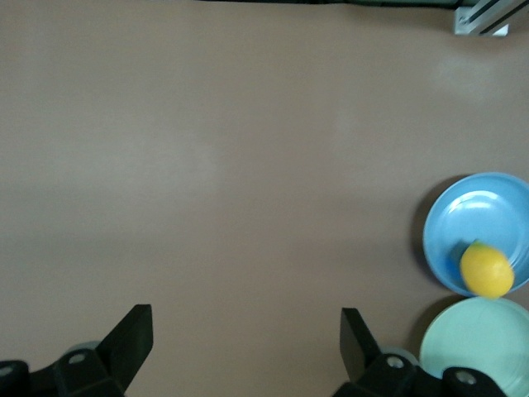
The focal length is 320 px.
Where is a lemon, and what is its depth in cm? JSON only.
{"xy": [485, 270], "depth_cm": 47.0}
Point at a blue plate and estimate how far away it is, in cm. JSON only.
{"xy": [463, 216], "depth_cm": 51.7}
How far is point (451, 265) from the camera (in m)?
0.519
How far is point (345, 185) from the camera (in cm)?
52.5
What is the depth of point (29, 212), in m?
0.536
